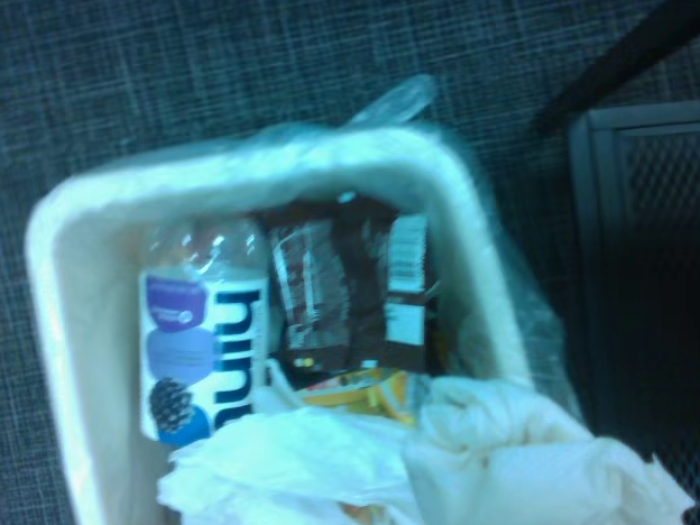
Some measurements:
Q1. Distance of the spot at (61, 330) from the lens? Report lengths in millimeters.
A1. approximately 357mm

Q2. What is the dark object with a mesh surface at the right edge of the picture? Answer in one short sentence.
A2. It looks like a dark container or panel with a mesh side.

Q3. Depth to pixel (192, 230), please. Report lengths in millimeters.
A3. approximately 374mm

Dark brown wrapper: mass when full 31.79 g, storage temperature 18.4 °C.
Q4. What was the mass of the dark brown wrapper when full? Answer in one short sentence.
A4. The dark brown wrapper had a mass of 31.79 g when full.

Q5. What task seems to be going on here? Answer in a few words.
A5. Throwing away trash

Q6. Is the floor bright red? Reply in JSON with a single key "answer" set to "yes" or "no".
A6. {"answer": "no"}

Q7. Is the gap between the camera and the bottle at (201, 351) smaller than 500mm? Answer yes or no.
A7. yes

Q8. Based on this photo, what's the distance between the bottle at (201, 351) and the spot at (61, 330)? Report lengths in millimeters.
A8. approximately 72mm

